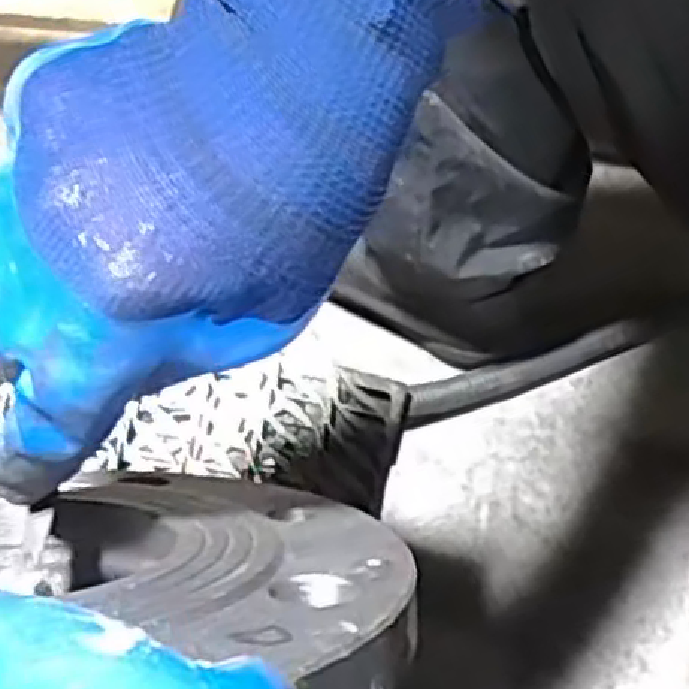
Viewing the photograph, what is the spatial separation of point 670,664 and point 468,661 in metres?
0.118

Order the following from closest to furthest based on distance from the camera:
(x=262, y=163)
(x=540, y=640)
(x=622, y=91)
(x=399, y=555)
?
(x=262, y=163) < (x=399, y=555) < (x=622, y=91) < (x=540, y=640)

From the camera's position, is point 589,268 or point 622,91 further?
point 589,268

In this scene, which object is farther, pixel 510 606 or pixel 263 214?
pixel 510 606

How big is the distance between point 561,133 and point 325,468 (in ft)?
0.767

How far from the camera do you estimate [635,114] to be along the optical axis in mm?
430

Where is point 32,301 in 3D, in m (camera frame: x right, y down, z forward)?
(-0.073, -0.010, 0.224)

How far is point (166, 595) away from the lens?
8.42 inches

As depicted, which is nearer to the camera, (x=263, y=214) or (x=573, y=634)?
(x=263, y=214)

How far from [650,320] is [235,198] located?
0.565m

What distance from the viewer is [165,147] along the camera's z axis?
0.706 feet

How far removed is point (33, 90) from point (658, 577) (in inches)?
21.23

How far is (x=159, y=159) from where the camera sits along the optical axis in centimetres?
21.4

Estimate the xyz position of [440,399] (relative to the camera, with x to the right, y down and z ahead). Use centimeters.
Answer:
(6.2, 3.5, 67.0)

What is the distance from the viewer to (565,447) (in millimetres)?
689

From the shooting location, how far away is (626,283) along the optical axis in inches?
30.39

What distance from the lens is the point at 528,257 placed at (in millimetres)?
590

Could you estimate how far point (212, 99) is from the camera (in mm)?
219

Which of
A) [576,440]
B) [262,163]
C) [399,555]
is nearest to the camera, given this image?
[262,163]

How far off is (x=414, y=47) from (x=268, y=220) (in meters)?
0.053

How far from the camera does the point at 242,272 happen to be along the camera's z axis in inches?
8.57

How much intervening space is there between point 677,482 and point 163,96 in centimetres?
56.6

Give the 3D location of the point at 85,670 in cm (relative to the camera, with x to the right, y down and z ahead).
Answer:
(-3.2, 4.0, 12.4)
